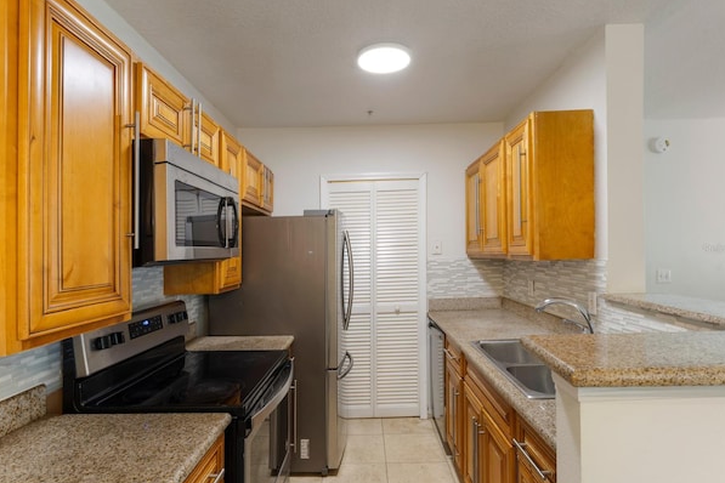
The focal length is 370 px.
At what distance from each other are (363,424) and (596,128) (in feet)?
8.46

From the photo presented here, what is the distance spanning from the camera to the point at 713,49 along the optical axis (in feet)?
6.64

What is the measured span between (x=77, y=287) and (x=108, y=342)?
56 cm

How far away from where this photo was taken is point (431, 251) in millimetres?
3088

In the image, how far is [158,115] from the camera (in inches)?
53.8

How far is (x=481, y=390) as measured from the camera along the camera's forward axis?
5.55 ft

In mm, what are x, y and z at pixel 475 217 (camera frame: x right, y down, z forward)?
(856, -178, 2809)

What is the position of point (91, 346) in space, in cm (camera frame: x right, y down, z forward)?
(-97, 38, 131)

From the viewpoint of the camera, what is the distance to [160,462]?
0.92 m

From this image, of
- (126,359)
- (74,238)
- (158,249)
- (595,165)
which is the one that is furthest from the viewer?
(595,165)

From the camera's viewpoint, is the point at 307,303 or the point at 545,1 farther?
the point at 307,303

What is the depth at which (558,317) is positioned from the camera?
7.10 ft

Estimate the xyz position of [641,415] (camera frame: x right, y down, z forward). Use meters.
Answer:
(0.50, 0.31, 0.65)

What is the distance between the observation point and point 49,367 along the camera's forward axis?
125cm

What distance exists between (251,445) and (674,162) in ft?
12.2

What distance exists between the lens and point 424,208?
3090 millimetres

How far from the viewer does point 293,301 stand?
2.26 metres

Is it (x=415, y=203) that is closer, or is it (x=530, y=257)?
(x=530, y=257)

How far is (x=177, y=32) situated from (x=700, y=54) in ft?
9.05

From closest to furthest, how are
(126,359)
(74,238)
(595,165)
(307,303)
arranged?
(74,238) → (126,359) → (595,165) → (307,303)

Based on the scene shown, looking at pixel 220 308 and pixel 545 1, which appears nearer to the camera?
pixel 545 1

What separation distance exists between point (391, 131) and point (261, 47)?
1.43 meters

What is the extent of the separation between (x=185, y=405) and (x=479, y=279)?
243 centimetres
